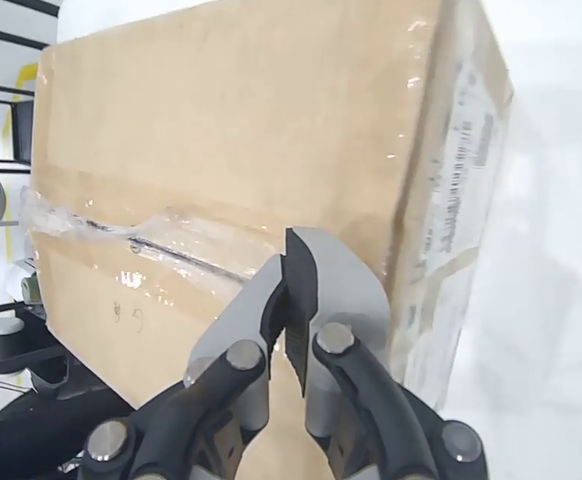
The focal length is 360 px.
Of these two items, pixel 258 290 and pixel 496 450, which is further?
pixel 496 450

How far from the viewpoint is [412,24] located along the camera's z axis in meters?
0.122

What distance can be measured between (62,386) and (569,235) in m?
1.545

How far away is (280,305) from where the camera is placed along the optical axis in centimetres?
10.4

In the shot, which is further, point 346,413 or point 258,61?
point 258,61

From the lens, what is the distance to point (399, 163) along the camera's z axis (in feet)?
0.426

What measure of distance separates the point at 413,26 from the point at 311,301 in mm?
101

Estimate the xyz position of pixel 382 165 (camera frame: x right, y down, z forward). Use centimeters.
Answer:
(3.3, -2.6, 13.4)

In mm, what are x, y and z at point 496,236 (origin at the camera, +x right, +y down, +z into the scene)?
(140, -1, 244)

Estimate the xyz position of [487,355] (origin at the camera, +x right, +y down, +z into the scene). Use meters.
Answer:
(0.140, 0.085, 0.257)

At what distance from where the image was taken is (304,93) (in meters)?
0.150

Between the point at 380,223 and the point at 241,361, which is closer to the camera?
the point at 241,361

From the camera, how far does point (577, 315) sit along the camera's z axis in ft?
0.724

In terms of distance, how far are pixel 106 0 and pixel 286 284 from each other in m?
0.619

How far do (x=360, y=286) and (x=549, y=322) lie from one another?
0.209m

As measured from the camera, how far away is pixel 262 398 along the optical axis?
8.2 cm

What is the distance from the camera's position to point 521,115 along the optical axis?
0.745ft

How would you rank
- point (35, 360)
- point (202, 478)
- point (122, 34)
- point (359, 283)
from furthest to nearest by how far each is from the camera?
point (35, 360) → point (122, 34) → point (359, 283) → point (202, 478)

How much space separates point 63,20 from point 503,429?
825mm

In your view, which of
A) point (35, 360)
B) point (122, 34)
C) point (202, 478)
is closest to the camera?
point (202, 478)

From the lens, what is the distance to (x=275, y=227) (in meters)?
0.157

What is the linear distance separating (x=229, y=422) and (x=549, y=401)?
256mm

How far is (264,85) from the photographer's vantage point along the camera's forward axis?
0.158 metres
